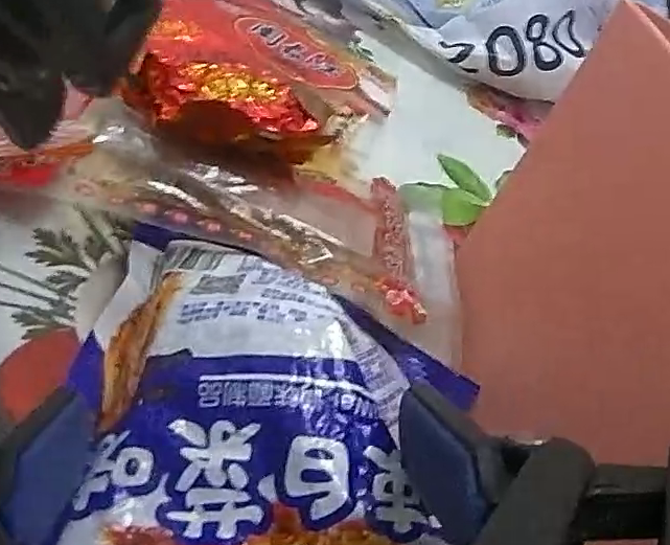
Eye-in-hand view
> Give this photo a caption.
A gripper reaches around a snack packet on a table with a colourful pattern.
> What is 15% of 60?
9
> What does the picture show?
It shows a gripper's dark fingers on either side of a shiny packet, with other food wrappers and a flat pinkish-orange object nearby.
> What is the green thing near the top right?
It is a sprig of leaves that looks printed on the patterned surface.
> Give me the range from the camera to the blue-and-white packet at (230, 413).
15 cm
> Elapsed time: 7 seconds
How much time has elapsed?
7 seconds
